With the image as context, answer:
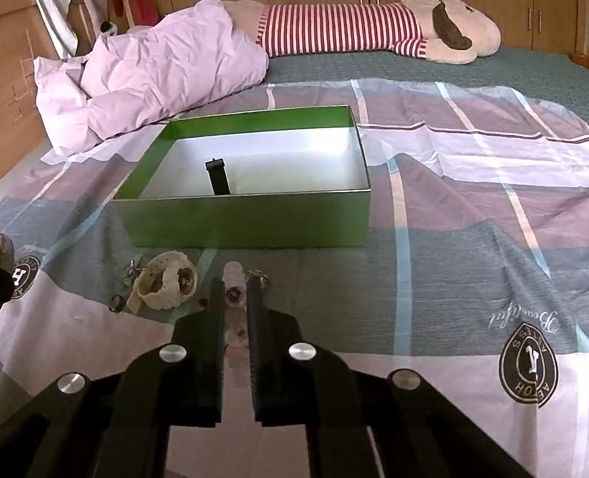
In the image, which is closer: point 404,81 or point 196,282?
point 196,282

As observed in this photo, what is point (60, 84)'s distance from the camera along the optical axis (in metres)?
0.547

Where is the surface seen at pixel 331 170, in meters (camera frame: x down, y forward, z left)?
(-0.092, 0.454, -0.052)

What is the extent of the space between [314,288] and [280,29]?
0.883 metres

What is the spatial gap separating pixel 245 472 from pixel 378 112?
1.901ft

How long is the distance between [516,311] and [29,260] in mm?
582

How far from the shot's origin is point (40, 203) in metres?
0.456

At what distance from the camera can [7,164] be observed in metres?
0.506

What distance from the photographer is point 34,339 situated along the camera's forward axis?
0.878ft

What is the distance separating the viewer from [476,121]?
537 mm

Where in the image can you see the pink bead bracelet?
(233, 278)

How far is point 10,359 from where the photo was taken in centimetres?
24.0

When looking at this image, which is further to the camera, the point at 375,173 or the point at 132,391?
the point at 375,173

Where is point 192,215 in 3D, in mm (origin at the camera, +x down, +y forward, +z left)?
(-24, 331, 103)

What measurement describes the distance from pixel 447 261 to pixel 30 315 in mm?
451

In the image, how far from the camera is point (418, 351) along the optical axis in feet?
0.856

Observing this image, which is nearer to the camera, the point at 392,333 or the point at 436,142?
the point at 392,333

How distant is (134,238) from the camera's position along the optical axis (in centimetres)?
36.2
